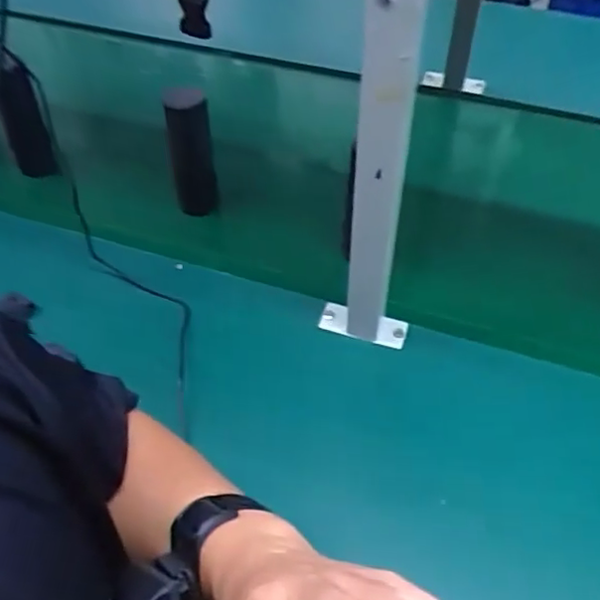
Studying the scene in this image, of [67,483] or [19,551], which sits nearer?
[19,551]

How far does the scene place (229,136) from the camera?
96.3cm

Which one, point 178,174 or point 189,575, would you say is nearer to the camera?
point 189,575

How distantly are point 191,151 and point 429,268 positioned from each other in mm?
362

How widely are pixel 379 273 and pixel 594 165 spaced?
54.6 centimetres

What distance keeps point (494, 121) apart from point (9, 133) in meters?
1.067

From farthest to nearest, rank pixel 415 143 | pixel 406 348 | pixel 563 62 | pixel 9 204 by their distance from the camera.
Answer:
1. pixel 563 62
2. pixel 415 143
3. pixel 9 204
4. pixel 406 348

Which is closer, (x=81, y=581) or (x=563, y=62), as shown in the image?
(x=81, y=581)

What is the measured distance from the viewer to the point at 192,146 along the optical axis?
2.641 feet

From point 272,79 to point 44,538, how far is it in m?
1.115

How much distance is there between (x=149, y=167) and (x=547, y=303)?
2.050 ft

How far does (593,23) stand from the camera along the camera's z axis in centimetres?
123.8

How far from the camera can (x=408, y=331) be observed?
71.3 cm

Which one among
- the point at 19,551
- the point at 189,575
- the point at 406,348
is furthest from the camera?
the point at 406,348

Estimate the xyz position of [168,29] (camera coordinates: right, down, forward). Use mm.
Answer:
(-246, -507, 1153)

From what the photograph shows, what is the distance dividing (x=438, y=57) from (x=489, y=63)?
5.25 inches

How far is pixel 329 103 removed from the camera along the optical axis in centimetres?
125.7

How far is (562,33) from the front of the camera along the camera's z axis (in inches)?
50.18

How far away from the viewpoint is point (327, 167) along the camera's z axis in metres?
0.870

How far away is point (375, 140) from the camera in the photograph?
53.8 cm

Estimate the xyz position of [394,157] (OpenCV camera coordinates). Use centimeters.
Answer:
(8.4, -12.7, 54.7)

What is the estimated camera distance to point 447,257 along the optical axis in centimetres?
85.4

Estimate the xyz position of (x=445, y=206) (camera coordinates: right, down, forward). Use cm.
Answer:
(19.9, -12.9, 84.4)
